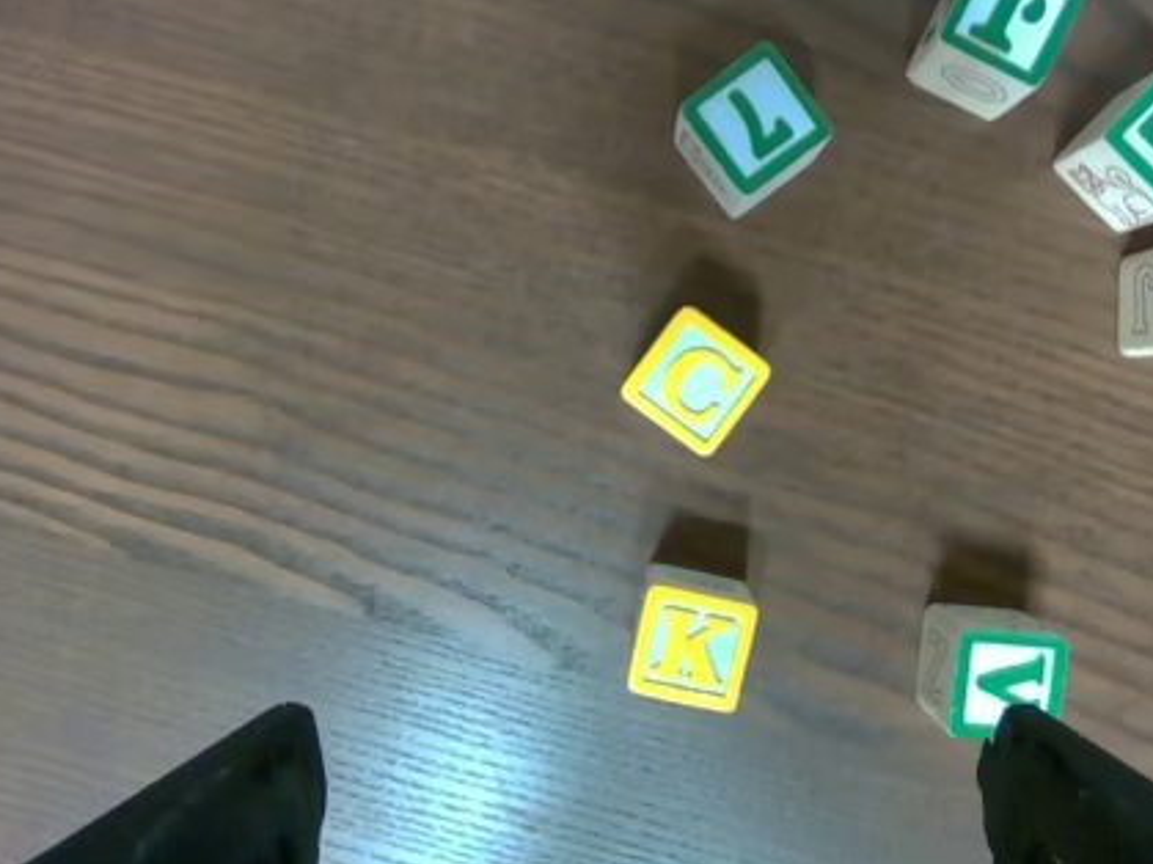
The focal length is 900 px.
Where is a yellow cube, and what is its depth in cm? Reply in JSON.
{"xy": [697, 383], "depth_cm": 23.5}
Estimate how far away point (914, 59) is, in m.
0.26
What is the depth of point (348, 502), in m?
0.27
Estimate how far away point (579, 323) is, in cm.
26.4
